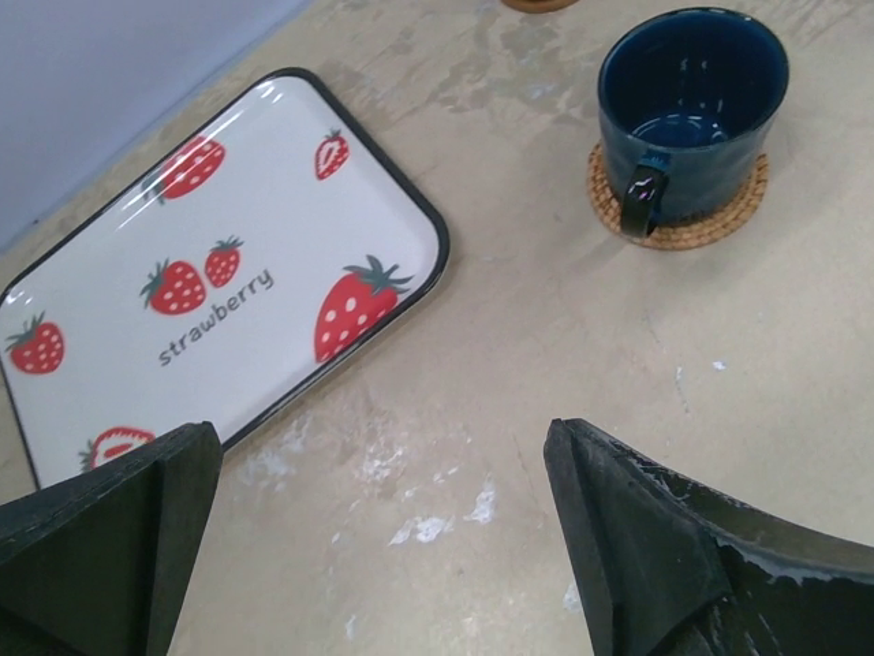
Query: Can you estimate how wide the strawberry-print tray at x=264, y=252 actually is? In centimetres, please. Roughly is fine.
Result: approx. 36 cm
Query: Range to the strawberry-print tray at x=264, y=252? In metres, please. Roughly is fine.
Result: approx. 0.45 m
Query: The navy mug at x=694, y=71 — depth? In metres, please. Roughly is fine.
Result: approx. 0.34 m
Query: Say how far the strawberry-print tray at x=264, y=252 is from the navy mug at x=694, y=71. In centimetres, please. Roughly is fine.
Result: approx. 32 cm
